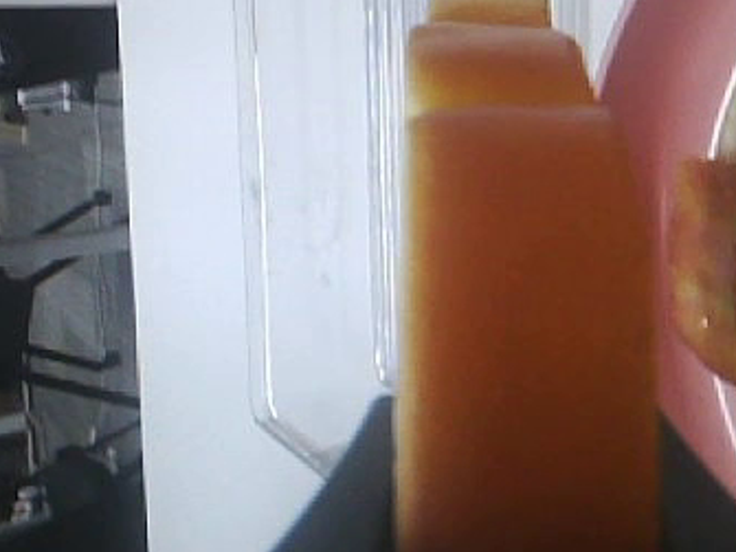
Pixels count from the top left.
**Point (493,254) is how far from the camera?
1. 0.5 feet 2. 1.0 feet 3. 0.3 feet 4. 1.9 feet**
3

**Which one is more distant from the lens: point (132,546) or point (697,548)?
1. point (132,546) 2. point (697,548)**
1

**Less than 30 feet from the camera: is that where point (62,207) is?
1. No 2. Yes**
2

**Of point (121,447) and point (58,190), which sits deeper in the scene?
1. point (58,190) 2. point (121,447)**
1

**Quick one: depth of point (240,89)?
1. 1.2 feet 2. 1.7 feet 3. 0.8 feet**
2

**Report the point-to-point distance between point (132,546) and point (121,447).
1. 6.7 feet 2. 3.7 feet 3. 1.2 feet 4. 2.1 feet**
2

